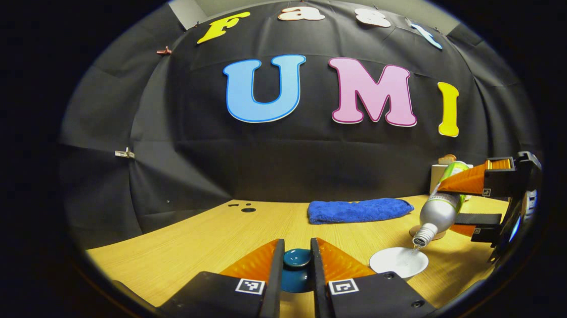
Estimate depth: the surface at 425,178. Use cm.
55.0
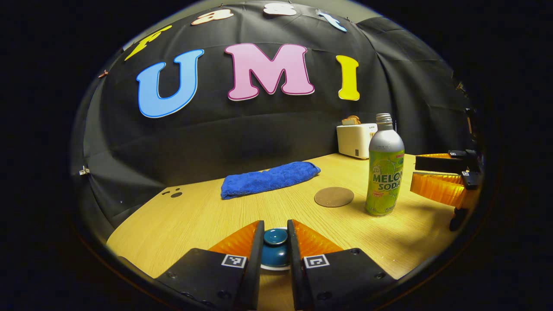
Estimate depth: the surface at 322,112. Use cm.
62.1
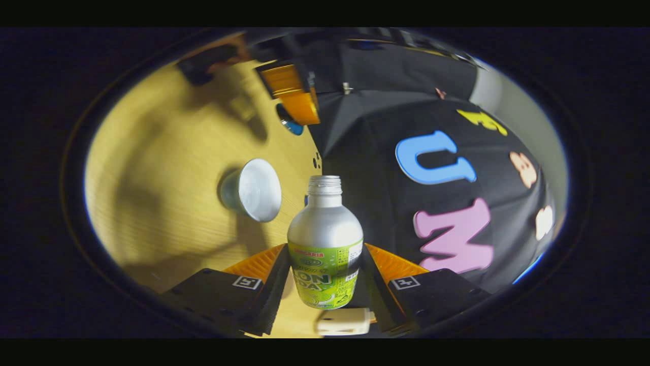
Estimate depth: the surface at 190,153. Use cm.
10.2
